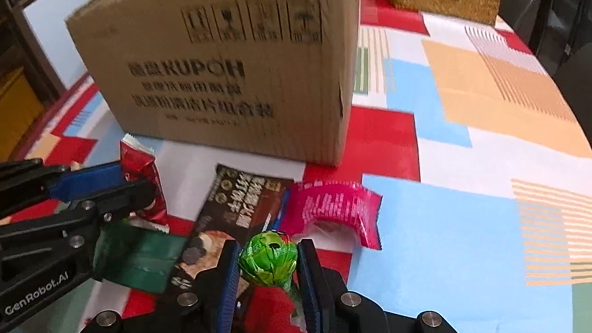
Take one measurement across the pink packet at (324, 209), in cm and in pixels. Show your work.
True span ≈ 6.1 cm
Endpoints: (285, 203), (376, 217)
Apparent span = √((376 - 285)² + (217 - 203)²) = 92 px
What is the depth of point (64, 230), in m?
0.09
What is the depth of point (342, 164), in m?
0.22
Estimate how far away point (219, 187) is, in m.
0.20
